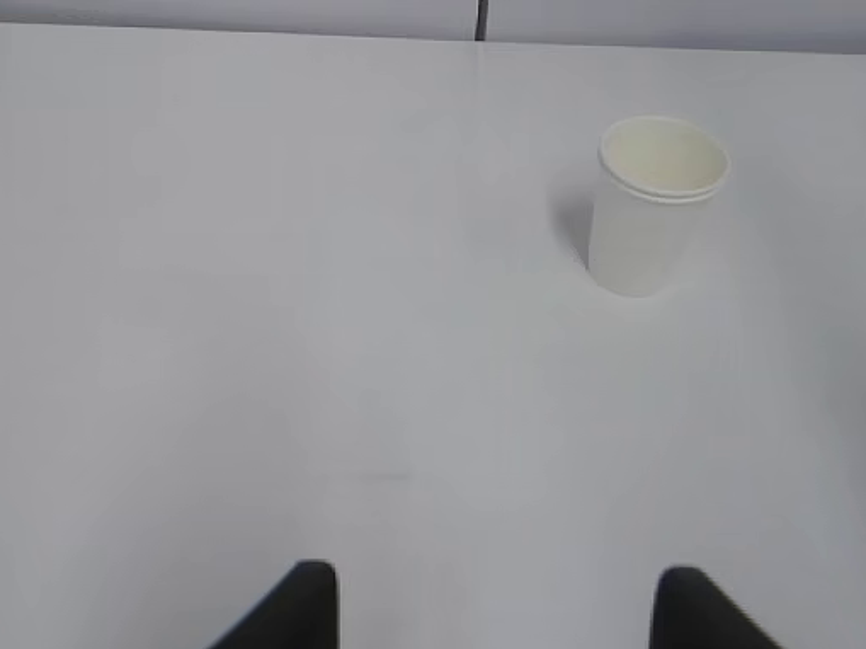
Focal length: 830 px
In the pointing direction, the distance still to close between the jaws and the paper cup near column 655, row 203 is 13.4 inches.
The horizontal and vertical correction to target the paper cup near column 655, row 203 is 3.2 inches right and 0.1 inches up.
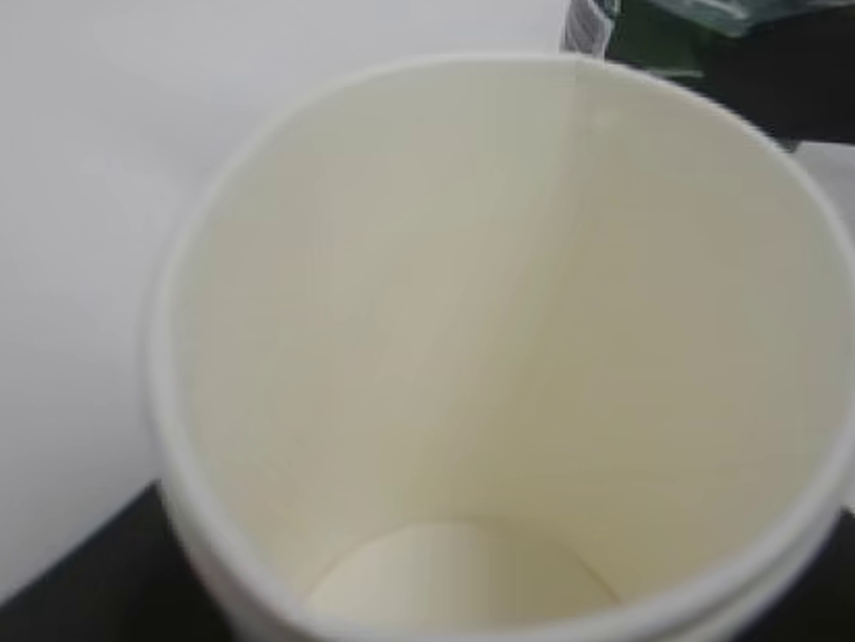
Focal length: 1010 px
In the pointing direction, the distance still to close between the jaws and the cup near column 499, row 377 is 0.9 inches.
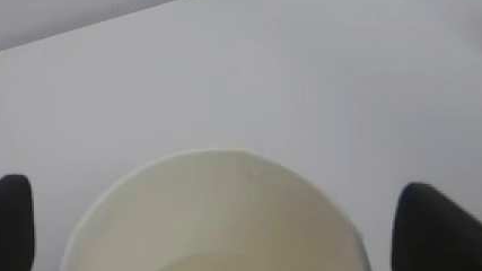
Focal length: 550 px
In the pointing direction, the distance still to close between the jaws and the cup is 1.5 inches.
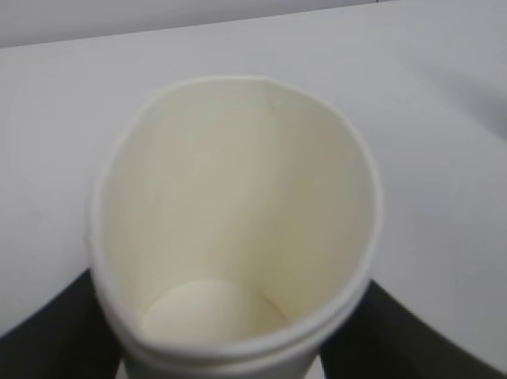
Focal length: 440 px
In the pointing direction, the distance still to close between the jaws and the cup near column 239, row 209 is 1.0 inches.
